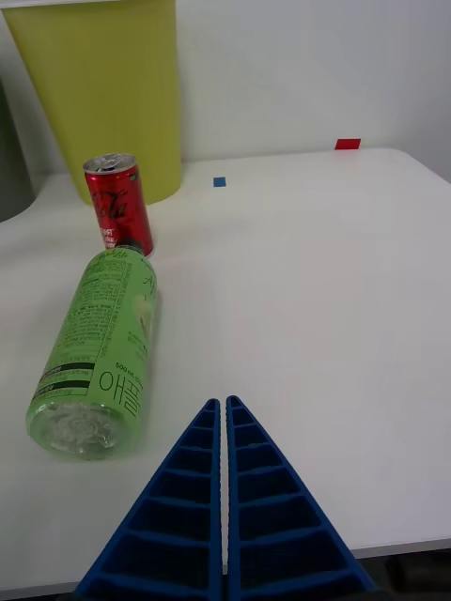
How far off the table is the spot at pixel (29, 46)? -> 19.3 cm.
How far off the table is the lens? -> 22.3 cm.
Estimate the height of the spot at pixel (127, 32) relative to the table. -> 20.0 cm.
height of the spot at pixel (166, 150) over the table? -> 6.5 cm.
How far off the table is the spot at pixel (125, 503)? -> 0.0 cm.
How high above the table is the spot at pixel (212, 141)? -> 2.9 cm.
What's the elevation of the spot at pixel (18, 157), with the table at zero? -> 6.5 cm.
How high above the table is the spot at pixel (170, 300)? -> 0.0 cm.
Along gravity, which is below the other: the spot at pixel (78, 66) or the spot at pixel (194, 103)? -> The spot at pixel (194, 103).
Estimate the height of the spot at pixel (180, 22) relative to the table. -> 20.0 cm.
